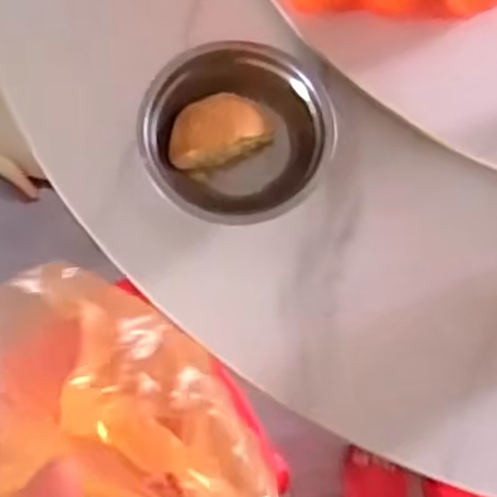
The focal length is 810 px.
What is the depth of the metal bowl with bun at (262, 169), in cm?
62.2
